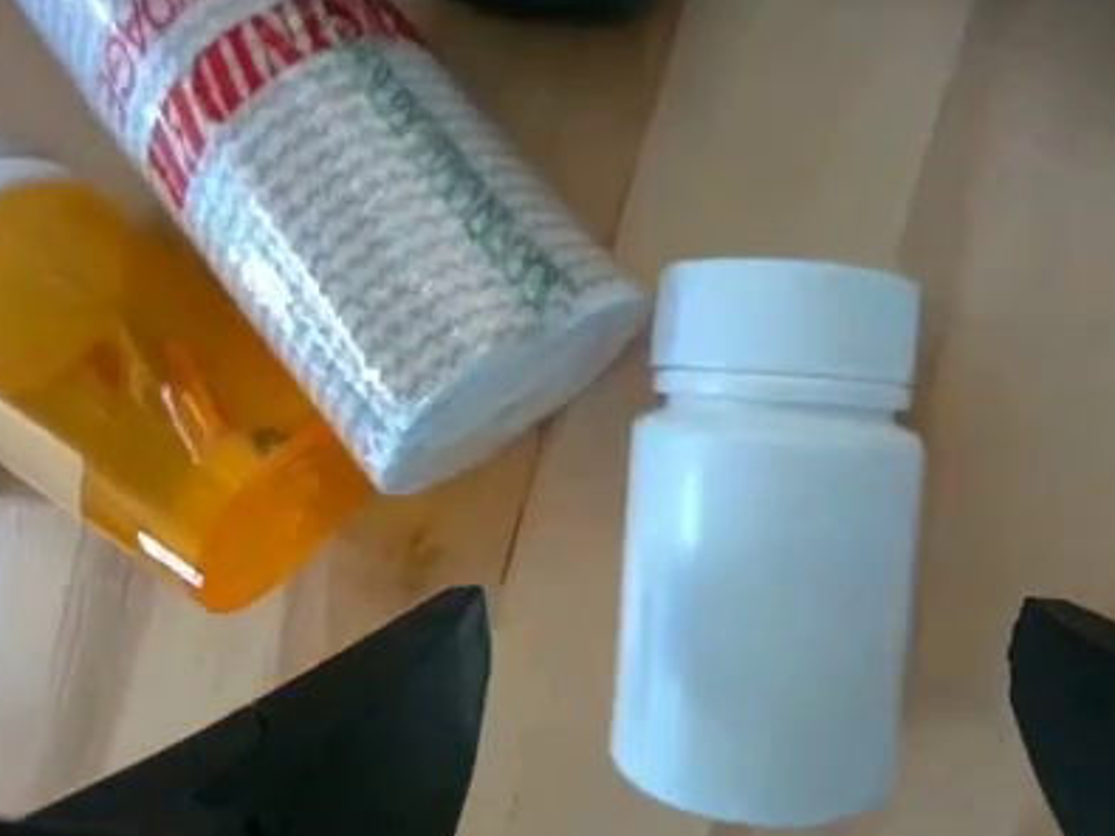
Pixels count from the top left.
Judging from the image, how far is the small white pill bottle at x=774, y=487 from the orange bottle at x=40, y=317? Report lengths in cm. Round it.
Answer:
11 cm
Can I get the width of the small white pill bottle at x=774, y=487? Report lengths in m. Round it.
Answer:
0.04 m
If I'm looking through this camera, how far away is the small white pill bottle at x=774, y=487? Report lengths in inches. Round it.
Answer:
4 in
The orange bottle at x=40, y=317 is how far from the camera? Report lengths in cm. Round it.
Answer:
13 cm
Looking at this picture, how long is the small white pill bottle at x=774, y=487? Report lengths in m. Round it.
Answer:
0.07 m
